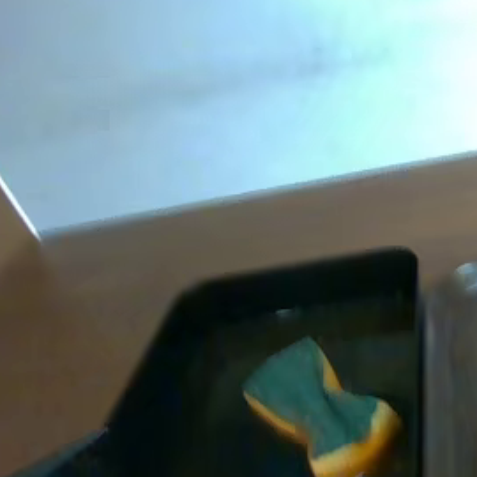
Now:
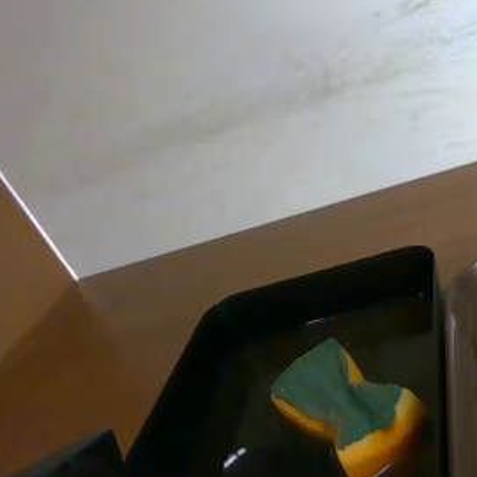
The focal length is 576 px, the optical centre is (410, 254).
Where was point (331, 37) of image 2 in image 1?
[326, 13]
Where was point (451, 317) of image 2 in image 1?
[430, 325]
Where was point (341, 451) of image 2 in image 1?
[314, 460]
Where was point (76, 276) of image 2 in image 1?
[35, 230]
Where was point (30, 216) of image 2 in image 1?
out of view
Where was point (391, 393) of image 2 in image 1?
[367, 404]
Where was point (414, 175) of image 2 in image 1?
[398, 162]
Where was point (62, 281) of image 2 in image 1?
[20, 235]
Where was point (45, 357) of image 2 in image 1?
[0, 318]
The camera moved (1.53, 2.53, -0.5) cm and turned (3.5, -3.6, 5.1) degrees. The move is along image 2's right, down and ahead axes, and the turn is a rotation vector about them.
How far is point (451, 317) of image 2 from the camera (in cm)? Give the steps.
Match in image 1: (430, 325)
Lens distortion: small
Without the rotation = (430, 325) rotated by (-3.5, 3.6, -5.1) degrees = (475, 358)
Parallax in y = 358 − 317 = 41 px
Pixels from centre = 358 − 254 = 104 px
Depth = (focal length × move down − pixels from centre × move ahead) ÷ parallax = (576 × 2.53 − 104 × (-0.5)) ÷ 41 = (1457.28 − (-52)) ÷ 41 = 1509.28 ÷ 41 = 36.8 cm
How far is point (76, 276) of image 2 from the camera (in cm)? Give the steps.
Match in image 1: (35, 230)
Lens distortion: small
Without the rotation = (35, 230) rotated by (-3.5, 3.6, -5.1) degrees = (85, 296)
Parallax in y = 296 − 276 = 20 px
Pixels from centre = 296 − 254 = 42 px
Depth = (focal length × move down − pixels from centre × move ahead) ÷ parallax = (576 × 2.53 − 42 × (-0.5)) ÷ 20 = (1457.28 − (-21)) ÷ 20 = 1478.28 ÷ 20 = 73.9 cm
